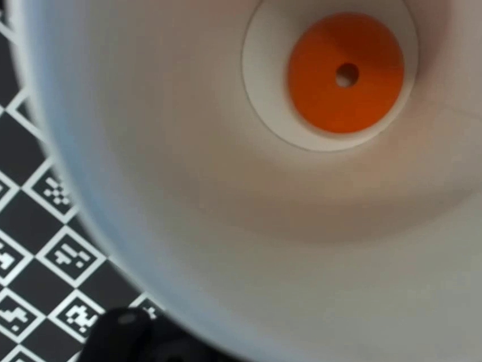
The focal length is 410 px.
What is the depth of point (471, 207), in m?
0.082
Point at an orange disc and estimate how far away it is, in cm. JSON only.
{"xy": [346, 71], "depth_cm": 13.8}
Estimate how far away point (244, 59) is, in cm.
14.0
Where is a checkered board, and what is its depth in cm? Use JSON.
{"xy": [16, 281], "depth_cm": 16.6}
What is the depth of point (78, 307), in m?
0.170
